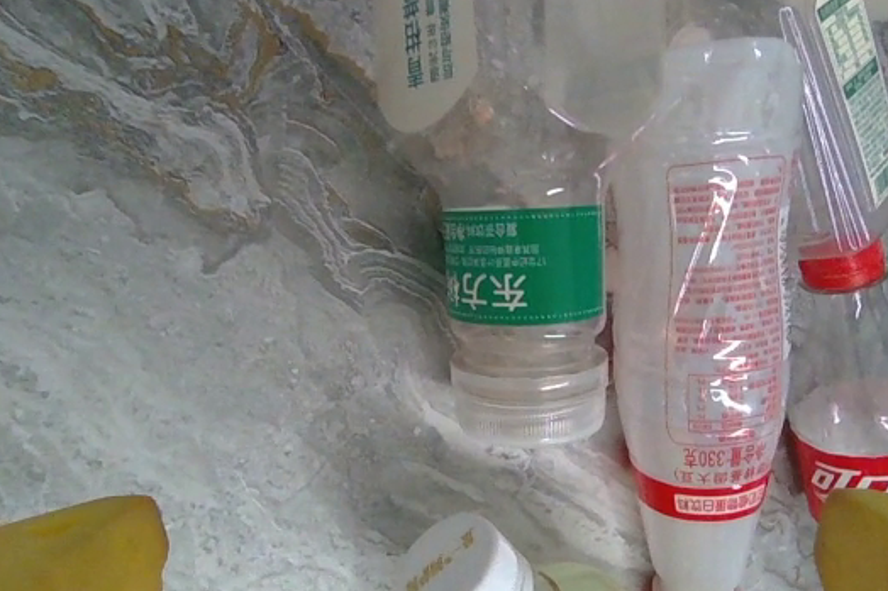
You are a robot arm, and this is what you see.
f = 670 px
What's the distance from the claw tips to the red-printed bottle (centimetres)? -> 24
Specify the displacement of the fingertips to the green-and-white label at (524, 266), resolved along the gripper's left-right, up-down and forward-back axes. I need it in centimetres. Positive means left and up and forward. -> (-1, +1, +7)
